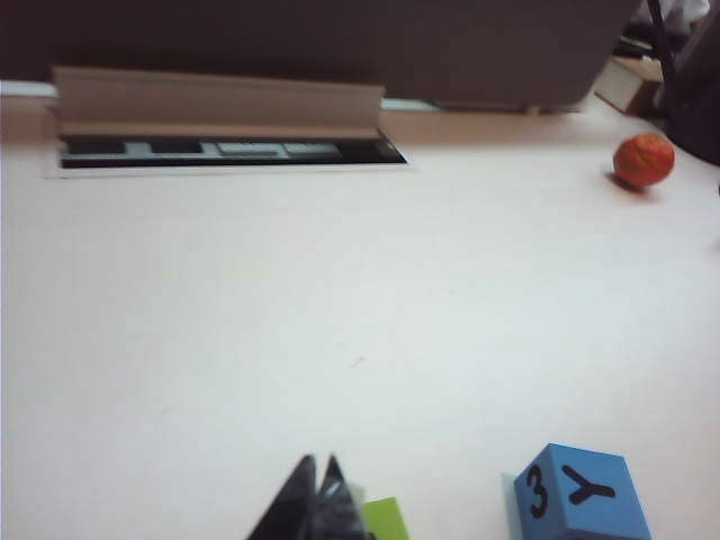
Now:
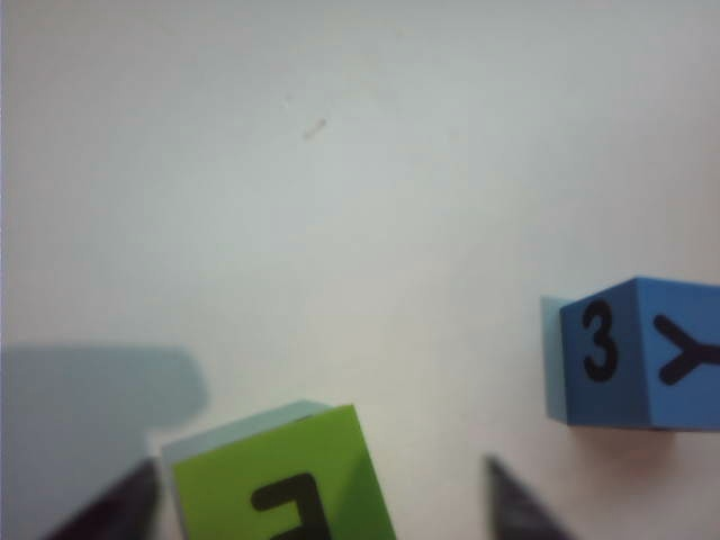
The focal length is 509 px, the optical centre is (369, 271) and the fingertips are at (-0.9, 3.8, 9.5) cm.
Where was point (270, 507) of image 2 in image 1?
out of view
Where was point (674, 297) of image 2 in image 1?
[572, 456]
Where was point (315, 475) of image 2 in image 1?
[374, 533]
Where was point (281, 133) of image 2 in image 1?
[338, 364]
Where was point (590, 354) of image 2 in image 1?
[532, 503]
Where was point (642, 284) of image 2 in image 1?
[553, 446]
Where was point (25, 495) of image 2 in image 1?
out of view
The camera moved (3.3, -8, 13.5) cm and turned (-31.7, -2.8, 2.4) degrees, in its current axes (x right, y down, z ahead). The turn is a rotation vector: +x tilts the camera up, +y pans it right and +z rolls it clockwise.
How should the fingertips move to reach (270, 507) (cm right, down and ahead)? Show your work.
Match in image 1: out of view, so can't triangulate
Depth by eye ≈ 13.6 cm
Right of the camera = (x - centre x) · depth / focal length = (270 - 369) · 13.6 / 509 = -2.6 cm
Down from the camera = (y - centre y) · depth / focal length = (507 - 271) · 13.6 / 509 = 6.3 cm
Offset = (right, down, depth) - fingertips = (-2.6, 6.3, 13.6) - (-0.9, 3.8, 9.5) = (-1.7, 2.5, 4.1) cm
Is that point where the fingertips would close? no
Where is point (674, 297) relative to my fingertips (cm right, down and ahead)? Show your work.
Match in image 1: (572, 456)
Lens distortion: small
Without the rotation = (572, 456) rotated by (31.7, 2.8, -2.4) degrees = (595, 157)
Parallax in y = 157 - 297 = -140 px
Pixels from centre = 157 - 271 = -114 px
Depth = (focal length · move down - pixels from centre · move ahead) / parallax = (509 · (-8) - (-114) · 13.5) / (-140) = (-4072 - (-1539)) / (-140) = -2533 / (-140) = 18.1 cm
Right of the camera = (x - centre x) · depth / focal length = (674 - 369) · 18.1 / 509 = 10.8 cm
Down from the camera = (y - centre y) · depth / focal length = (297 - 271) · 18.1 / 509 = 0.9 cm
Offset = (right, down, depth) - fingertips = (10.8, 0.9, 18.1) - (-0.9, 3.8, 9.5) = (11.7, -2.9, 8.6) cm
Is that point where the fingertips would close? no
